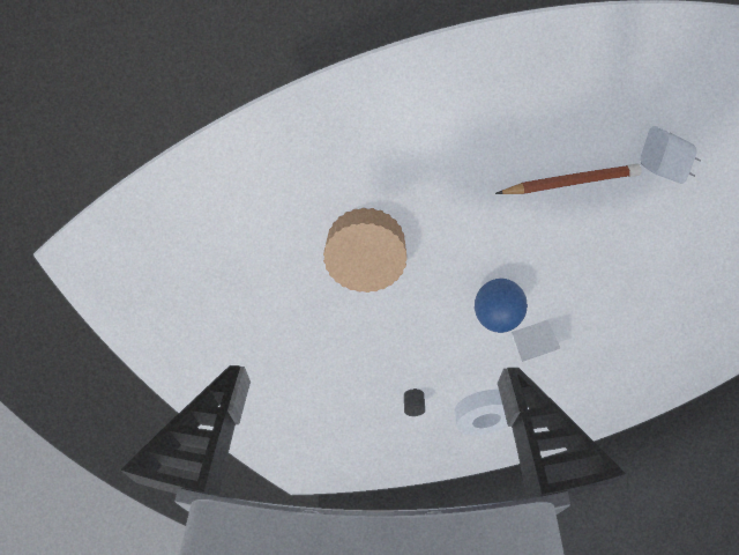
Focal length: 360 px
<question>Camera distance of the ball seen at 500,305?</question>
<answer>Maybe 23.0 centimeters.</answer>
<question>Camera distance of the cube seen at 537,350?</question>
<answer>Maybe 26.7 centimeters.</answer>
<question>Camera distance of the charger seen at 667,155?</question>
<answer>Maybe 16.4 centimeters.</answer>
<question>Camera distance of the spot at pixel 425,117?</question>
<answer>Maybe 19.0 centimeters.</answer>
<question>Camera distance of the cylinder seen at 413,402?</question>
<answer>Maybe 33.0 centimeters.</answer>
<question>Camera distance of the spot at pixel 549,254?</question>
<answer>Maybe 24.4 centimeters.</answer>
